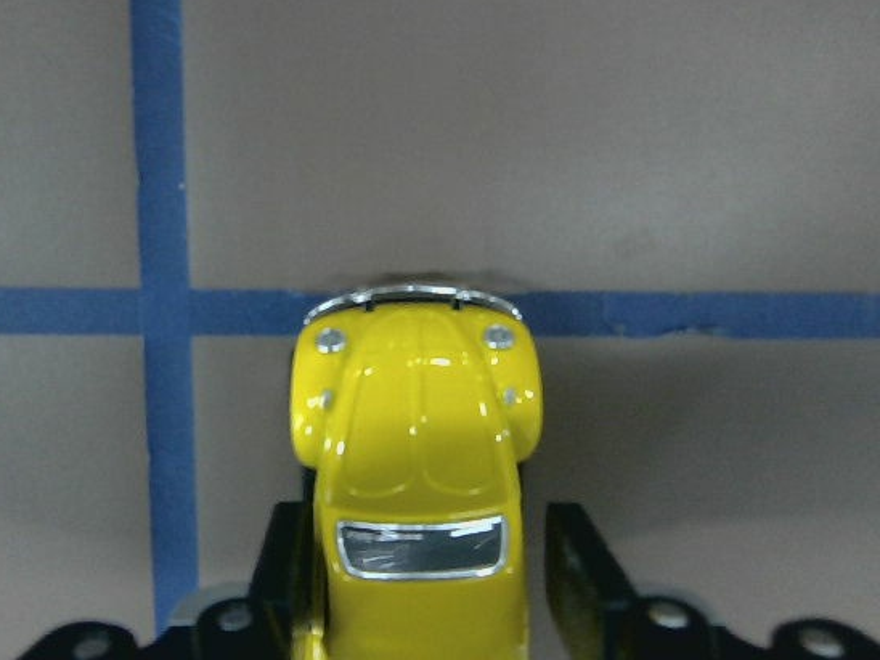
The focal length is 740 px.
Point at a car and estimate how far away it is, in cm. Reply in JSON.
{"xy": [418, 374], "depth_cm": 14.2}
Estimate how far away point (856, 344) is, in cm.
16.8
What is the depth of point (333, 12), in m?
0.151
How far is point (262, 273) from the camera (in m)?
0.162
